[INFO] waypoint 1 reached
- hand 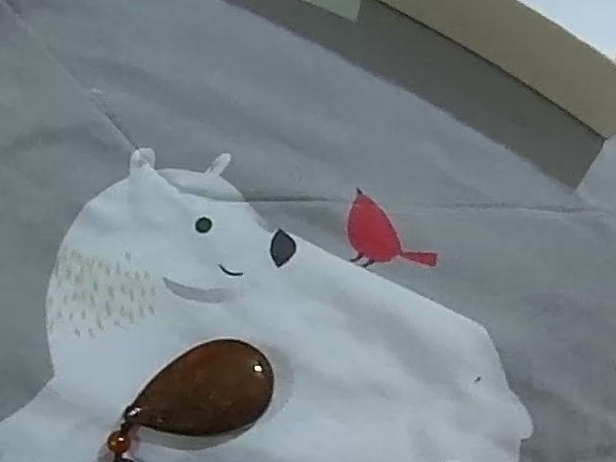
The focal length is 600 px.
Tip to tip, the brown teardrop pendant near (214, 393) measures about 3cm.
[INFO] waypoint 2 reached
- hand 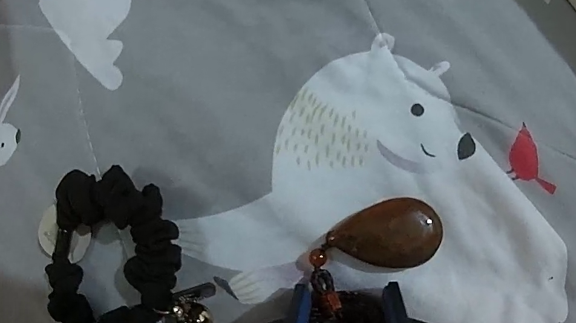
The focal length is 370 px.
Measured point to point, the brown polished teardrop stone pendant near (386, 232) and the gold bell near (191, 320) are 7cm apart.
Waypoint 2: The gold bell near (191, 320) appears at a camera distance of 11cm.
